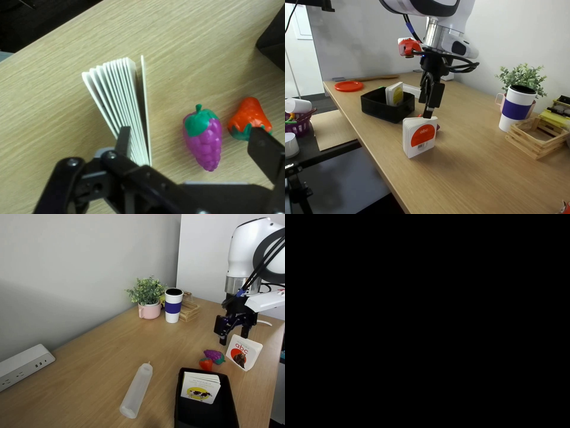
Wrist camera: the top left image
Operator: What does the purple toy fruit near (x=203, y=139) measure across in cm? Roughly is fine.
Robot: Approx. 4 centimeters.
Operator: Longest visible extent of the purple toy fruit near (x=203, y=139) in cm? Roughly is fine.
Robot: Approx. 7 centimeters.
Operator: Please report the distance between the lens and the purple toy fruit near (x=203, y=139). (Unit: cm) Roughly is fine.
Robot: Approx. 23 centimeters.
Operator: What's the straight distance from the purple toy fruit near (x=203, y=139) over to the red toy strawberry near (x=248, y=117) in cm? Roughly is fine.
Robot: Approx. 6 centimeters.
